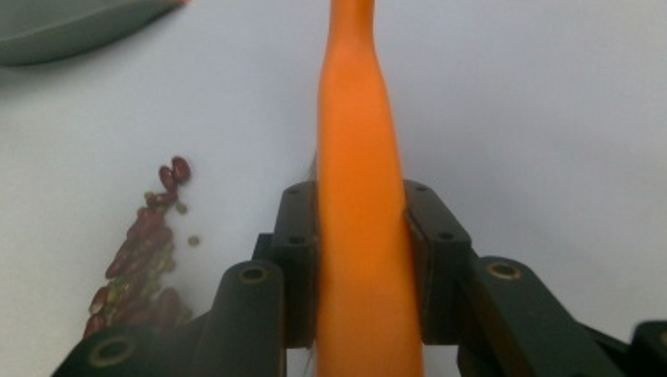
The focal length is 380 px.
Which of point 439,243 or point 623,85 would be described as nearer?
point 439,243

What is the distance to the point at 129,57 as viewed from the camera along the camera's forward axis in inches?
9.58

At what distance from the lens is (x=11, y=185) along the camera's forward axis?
19.7 cm

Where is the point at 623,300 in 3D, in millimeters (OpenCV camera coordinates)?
(110, 42, 148)

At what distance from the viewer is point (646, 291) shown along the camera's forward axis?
14.8cm

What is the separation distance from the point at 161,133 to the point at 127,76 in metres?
0.058

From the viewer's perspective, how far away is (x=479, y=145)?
187 mm

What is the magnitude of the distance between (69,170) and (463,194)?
0.665ft

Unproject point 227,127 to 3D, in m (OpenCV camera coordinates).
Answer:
(-0.057, -0.033, 0.205)

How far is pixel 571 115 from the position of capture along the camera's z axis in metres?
0.192

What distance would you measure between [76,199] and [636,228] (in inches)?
10.14

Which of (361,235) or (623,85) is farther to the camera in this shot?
(623,85)

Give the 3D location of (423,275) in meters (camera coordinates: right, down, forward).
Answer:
(0.018, 0.018, 0.078)

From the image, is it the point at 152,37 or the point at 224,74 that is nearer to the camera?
the point at 224,74

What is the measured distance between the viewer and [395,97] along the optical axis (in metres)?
0.207

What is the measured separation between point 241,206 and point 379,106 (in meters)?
0.099

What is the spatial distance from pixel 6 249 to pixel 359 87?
189 mm

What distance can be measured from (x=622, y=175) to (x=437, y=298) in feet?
0.484

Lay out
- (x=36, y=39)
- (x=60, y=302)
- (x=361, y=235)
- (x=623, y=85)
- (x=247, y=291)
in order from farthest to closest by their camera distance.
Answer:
1. (x=36, y=39)
2. (x=623, y=85)
3. (x=60, y=302)
4. (x=361, y=235)
5. (x=247, y=291)

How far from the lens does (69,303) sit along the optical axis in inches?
6.36

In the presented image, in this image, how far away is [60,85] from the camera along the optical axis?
0.235 metres

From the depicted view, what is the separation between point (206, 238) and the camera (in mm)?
173

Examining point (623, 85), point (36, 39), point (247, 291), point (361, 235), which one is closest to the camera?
point (247, 291)
